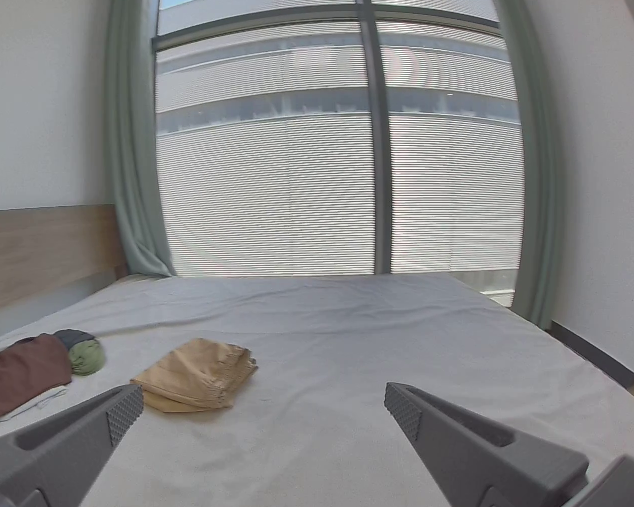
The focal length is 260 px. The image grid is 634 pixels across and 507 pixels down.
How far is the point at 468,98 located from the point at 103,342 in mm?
2206

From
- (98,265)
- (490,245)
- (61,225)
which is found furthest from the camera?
(490,245)

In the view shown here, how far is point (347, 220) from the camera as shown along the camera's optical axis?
1584mm

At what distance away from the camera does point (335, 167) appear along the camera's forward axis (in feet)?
5.02

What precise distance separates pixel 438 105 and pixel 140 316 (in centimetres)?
190.6

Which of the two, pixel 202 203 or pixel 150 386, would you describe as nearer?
pixel 150 386

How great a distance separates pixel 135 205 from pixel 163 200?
0.602ft

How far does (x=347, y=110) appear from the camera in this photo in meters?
1.48

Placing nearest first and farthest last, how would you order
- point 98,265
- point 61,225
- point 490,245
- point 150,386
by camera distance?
point 150,386
point 61,225
point 98,265
point 490,245

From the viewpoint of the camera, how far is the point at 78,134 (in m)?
1.00

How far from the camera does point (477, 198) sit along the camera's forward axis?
149.2 centimetres

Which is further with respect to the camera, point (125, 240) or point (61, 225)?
point (125, 240)

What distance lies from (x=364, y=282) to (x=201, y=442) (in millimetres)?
1065

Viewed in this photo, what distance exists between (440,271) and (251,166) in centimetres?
129.5

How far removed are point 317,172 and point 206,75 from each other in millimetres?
958

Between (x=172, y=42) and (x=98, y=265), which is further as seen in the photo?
(x=172, y=42)

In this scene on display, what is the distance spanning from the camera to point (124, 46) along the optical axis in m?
1.09

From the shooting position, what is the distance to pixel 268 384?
54.4cm

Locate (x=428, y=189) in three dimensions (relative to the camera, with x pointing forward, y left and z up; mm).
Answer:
(1485, -654, 364)

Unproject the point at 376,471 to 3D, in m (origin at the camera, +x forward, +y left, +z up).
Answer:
(0.330, -0.106, -0.328)

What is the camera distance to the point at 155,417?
39.9cm

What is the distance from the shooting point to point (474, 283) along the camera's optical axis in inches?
62.00

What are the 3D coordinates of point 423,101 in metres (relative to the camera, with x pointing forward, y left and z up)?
(1.417, -0.666, 0.893)
